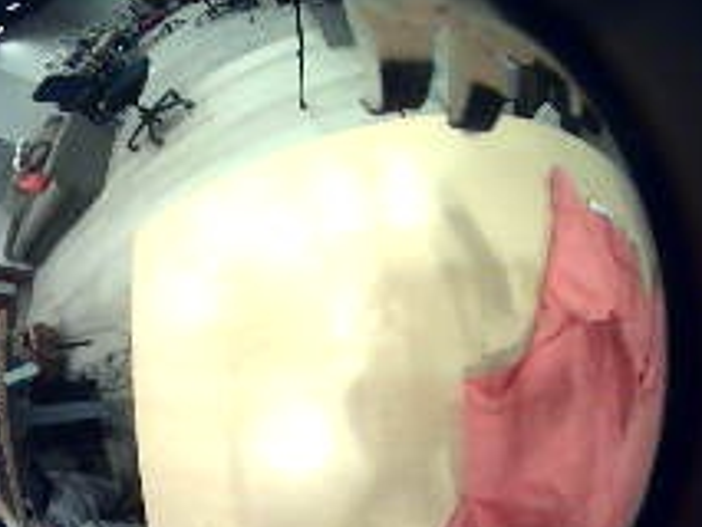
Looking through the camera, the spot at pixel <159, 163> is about 152 cm away.
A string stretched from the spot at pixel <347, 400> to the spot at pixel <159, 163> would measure 212 cm.
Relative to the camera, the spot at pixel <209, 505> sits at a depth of 12 cm.
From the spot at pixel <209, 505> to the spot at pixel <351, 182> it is 30 cm.
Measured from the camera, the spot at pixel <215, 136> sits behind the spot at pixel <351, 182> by 124 cm.
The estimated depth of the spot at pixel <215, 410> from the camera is 15 cm.
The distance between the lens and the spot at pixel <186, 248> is 21 cm.
